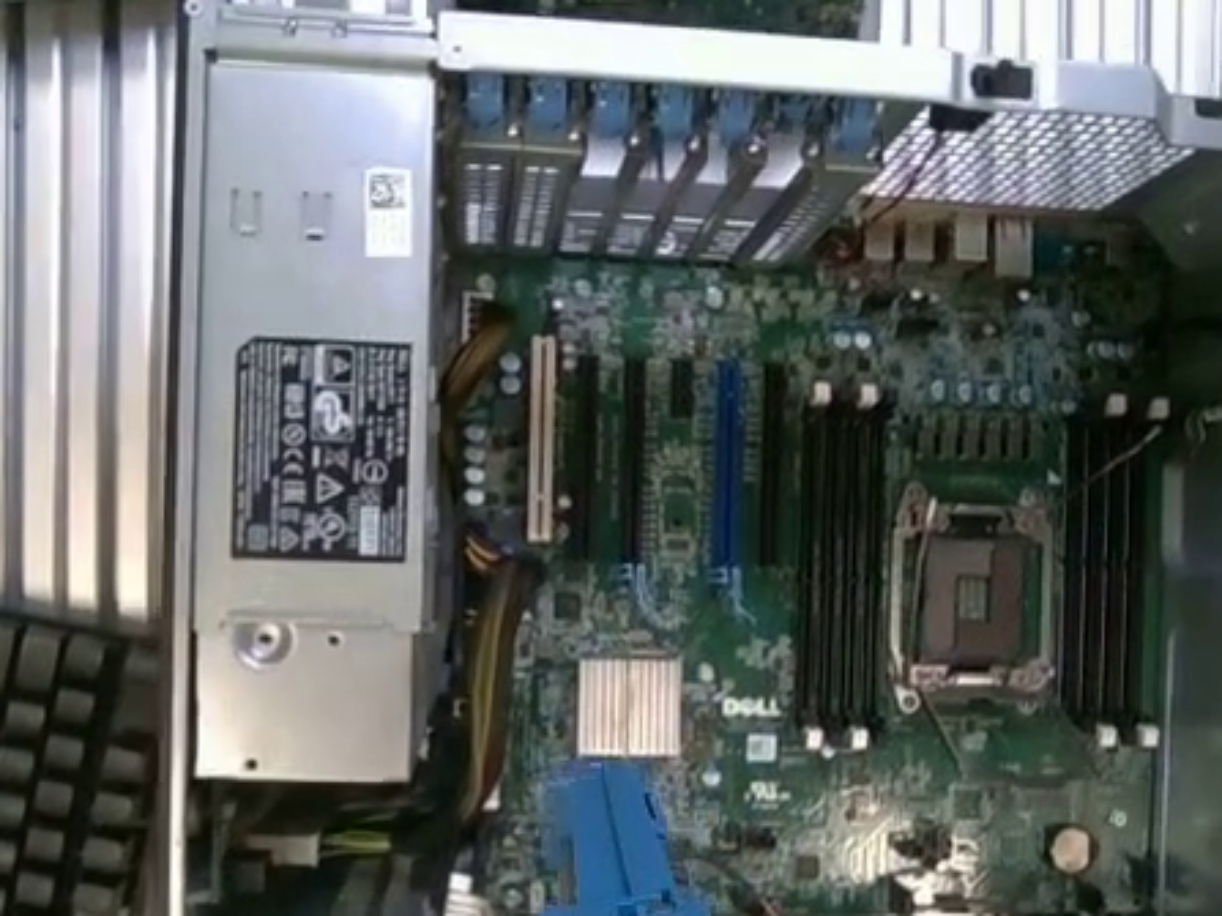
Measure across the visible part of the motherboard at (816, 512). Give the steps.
Real span ~ 28.9 cm
Opposite edges: (814, 269), (820, 911)
Span in pixels = sqrt((820 - 814)**2 + (911 - 269)**2) = 642 px
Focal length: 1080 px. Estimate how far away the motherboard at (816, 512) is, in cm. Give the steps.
Depth = focal length * real span / span in pixels = 1080 * 28.9 / 642 = 48.6 cm
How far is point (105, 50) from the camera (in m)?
0.47
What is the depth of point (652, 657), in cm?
47.2
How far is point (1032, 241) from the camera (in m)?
0.47
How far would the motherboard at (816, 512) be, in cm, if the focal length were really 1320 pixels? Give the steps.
Depth = focal length * real span / span in pixels = 1320 * 28.9 / 642 = 59.4 cm
